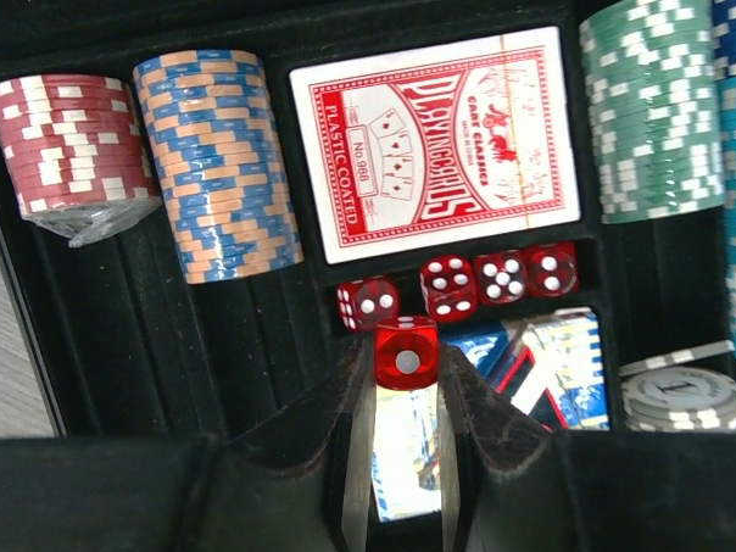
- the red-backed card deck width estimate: 3.5 inches
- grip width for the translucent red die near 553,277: 0.7 inches
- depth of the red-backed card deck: 7.0 inches
